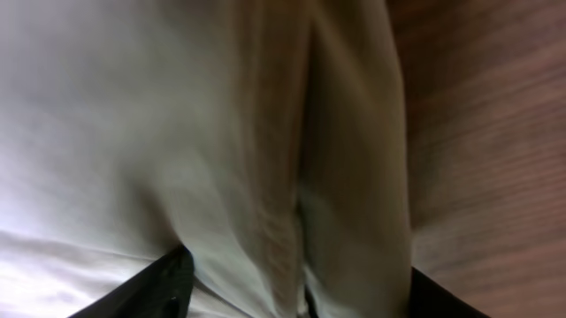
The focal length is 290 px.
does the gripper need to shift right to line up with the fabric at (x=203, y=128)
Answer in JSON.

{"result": false}

